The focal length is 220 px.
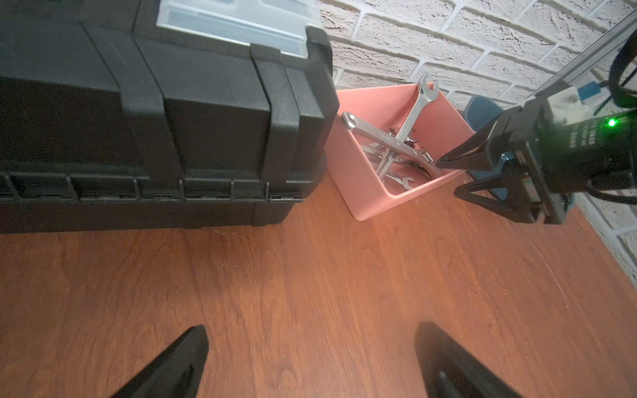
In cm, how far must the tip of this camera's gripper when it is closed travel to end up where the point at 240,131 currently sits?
10.9

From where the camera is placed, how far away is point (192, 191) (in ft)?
0.53

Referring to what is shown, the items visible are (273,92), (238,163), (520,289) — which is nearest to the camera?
(273,92)

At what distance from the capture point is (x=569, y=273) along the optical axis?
41.2 centimetres

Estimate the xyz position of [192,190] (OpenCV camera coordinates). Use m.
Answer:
(-0.088, -0.007, 0.161)

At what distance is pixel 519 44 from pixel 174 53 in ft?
2.24

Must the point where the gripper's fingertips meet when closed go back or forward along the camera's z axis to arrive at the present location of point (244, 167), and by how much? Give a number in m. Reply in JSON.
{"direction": "forward", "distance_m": 0.066}

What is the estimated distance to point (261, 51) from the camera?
0.13 metres

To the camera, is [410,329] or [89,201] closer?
[89,201]

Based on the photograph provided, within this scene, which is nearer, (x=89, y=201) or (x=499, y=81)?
(x=89, y=201)

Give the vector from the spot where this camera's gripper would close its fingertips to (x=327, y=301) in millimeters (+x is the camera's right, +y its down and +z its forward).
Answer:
(15, 58, 164)

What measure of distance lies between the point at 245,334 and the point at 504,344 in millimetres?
349

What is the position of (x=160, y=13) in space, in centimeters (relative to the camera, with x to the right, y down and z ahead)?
(-8.6, -9.8, 12.4)

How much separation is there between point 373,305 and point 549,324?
0.31 meters

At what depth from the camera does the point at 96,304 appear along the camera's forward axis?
0.644 feet

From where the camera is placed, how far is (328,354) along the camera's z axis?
23.5cm

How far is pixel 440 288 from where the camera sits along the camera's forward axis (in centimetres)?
31.6

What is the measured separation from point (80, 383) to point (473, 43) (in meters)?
0.74

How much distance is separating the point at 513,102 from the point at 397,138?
1.785ft

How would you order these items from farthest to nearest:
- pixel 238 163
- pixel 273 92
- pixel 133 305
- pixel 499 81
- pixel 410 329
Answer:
pixel 499 81 → pixel 410 329 → pixel 133 305 → pixel 238 163 → pixel 273 92

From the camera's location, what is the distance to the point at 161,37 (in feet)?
0.39

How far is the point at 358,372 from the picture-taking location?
23.7cm

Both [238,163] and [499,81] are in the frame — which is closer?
[238,163]

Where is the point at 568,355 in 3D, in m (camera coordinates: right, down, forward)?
(0.380, 0.215, 0.332)

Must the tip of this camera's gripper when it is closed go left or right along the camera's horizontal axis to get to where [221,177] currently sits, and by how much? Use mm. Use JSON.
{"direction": "left", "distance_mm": 66}

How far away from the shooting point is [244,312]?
0.23 m

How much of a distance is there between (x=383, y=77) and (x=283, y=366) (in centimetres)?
52.1
